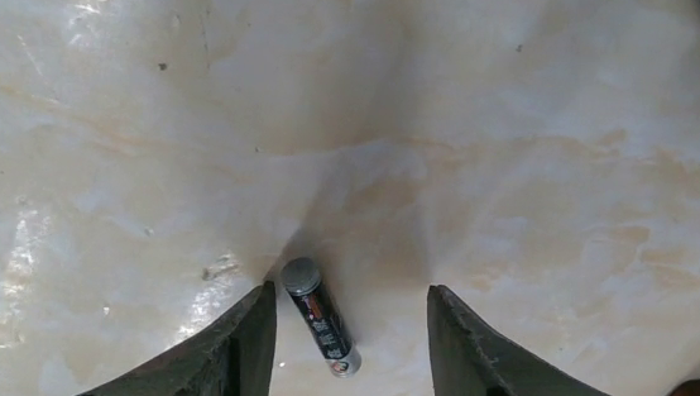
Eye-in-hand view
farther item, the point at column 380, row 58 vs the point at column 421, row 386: point at column 421, row 386
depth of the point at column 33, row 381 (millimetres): 158
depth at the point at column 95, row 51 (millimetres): 107
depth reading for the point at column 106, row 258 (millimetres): 136
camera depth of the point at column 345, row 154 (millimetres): 127
